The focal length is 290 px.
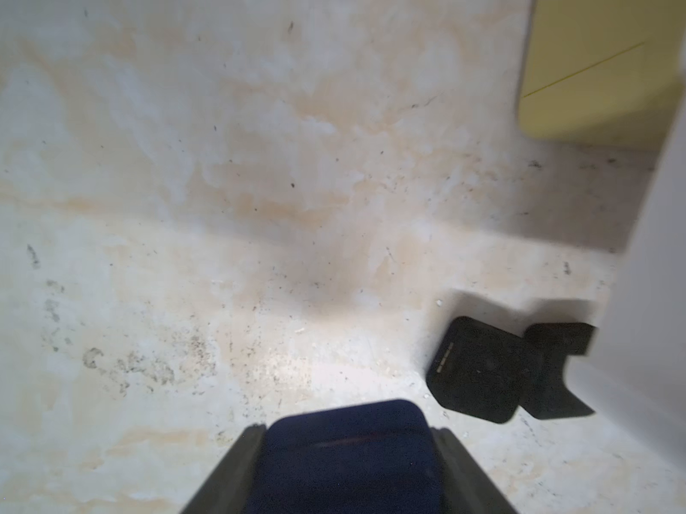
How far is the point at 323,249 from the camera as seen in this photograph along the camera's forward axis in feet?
0.537

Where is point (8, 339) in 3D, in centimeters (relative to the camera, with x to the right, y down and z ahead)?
(-17.6, 4.0, 14.5)

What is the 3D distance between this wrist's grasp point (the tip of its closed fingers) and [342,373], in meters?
0.090

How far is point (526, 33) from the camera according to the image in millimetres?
159

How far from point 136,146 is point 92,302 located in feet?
0.263

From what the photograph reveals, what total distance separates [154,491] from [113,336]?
0.103 metres

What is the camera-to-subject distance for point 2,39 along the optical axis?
0.403 feet

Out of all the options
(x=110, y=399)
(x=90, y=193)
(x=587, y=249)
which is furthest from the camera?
(x=587, y=249)

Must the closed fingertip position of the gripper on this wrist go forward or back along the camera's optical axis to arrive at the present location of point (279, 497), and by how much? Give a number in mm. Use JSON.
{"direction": "back", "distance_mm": 22}

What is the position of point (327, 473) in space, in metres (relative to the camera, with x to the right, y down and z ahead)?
(-0.004, 0.053, 0.073)

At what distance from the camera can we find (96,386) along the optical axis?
0.158m

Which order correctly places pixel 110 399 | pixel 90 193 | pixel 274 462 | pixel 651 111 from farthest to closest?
pixel 110 399, pixel 90 193, pixel 651 111, pixel 274 462

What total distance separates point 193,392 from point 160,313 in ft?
0.162

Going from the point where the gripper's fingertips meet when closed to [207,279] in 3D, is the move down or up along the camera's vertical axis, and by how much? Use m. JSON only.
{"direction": "up", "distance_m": 0.042}

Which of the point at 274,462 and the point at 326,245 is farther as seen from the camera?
the point at 326,245

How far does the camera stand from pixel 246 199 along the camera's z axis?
0.152 metres

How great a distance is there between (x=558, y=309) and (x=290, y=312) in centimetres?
18.1

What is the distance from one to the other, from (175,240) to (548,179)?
0.712 feet

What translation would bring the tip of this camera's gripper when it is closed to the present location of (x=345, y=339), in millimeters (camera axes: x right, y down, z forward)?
(3, -6, 84)

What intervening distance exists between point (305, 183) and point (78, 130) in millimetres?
107

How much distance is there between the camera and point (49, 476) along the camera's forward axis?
0.163m

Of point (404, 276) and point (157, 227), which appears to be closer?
point (157, 227)

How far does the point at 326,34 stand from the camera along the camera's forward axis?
0.470 feet

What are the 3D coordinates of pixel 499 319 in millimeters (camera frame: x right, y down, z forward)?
(105, 39, 193)

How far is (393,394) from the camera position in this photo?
190mm

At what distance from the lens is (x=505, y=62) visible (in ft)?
0.525

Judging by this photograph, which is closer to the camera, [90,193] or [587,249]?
[90,193]
